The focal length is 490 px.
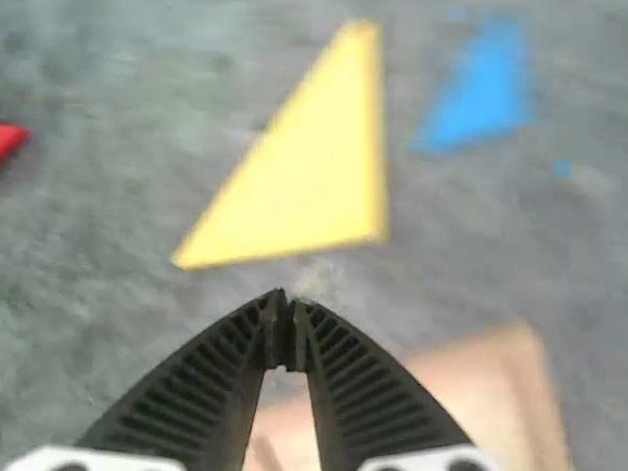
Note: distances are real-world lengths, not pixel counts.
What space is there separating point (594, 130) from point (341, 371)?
130mm

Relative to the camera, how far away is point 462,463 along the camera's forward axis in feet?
0.251

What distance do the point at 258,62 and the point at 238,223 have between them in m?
0.055

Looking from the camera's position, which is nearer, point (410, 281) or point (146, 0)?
point (146, 0)

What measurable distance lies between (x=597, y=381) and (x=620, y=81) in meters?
0.113

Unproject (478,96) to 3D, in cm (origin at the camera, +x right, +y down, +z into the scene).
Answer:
(5.5, -4.7, 16.3)

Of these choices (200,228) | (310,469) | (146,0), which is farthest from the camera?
(310,469)

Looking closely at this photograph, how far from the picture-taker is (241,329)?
11.6 cm

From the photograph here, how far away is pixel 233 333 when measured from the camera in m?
0.112

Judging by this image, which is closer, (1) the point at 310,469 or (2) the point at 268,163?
(2) the point at 268,163

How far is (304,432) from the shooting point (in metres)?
0.197

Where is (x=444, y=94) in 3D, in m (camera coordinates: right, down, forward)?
(0.044, -0.047, 0.163)

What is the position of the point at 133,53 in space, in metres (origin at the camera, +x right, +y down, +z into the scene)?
(-0.057, -0.058, 0.157)

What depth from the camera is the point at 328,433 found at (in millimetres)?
88

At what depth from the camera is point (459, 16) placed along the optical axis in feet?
0.511

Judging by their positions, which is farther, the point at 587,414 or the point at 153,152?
the point at 587,414

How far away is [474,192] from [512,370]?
0.071 meters

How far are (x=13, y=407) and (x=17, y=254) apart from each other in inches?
2.57

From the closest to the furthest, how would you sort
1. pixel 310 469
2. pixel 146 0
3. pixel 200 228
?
1. pixel 146 0
2. pixel 200 228
3. pixel 310 469

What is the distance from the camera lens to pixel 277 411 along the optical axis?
0.194 meters

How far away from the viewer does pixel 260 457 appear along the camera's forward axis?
0.652 feet

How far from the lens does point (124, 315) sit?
184mm

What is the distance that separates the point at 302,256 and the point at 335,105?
55 mm
